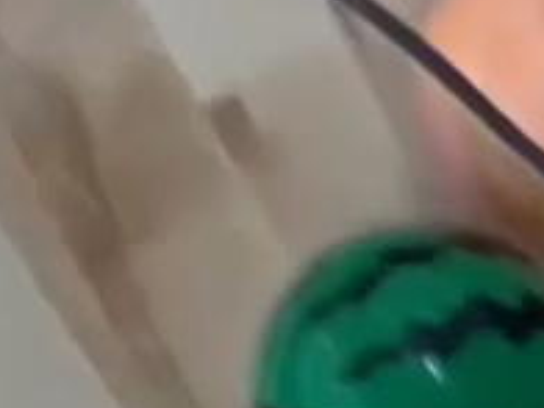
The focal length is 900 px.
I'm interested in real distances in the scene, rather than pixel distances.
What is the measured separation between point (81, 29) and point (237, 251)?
73 millimetres

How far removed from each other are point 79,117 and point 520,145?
115 millimetres

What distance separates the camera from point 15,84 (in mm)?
237

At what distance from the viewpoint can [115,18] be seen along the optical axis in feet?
0.777

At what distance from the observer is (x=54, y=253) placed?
8.68 inches

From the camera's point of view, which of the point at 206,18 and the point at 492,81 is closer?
the point at 492,81

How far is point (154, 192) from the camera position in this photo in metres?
0.220

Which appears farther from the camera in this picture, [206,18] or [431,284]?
[206,18]

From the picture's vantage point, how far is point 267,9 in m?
0.228

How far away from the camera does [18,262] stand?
8.73 inches

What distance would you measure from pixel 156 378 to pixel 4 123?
0.077 m

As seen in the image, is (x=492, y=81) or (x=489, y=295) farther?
(x=492, y=81)

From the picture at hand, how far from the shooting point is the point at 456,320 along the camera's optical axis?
0.137 m

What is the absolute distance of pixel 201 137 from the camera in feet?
0.727

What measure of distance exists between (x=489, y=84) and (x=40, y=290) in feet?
0.384

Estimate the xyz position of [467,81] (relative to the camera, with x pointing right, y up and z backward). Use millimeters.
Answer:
(36, 22, -166)

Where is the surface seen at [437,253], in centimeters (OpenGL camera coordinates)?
(2.7, -0.8, -14.4)

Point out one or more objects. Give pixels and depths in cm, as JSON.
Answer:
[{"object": "striped melon", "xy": [426, 395], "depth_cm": 13.3}]
